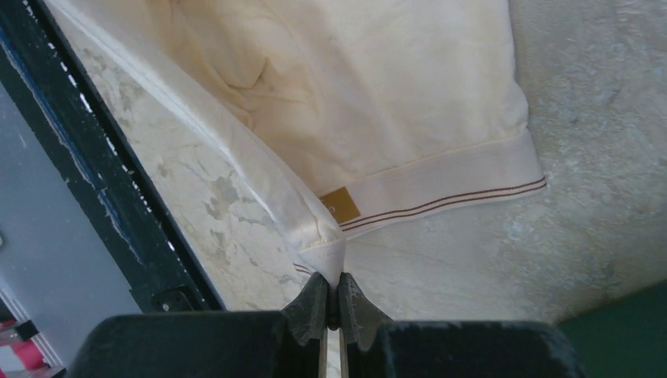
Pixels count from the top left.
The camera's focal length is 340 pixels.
Of the surface at (26,144) and the surface at (522,216), the more remote from the camera is the surface at (26,144).
From where the picture was taken, the surface at (16,153) is about 40.8 cm away.
The distance separating the surface at (166,327) and the surface at (26,144) is roughly 50.2 cm.
Between the surface at (166,327) and the surface at (500,182), the nearer to the camera turns out to be the surface at (166,327).
The distance from the camera to the surface at (359,271) comes out to 26.1 cm.
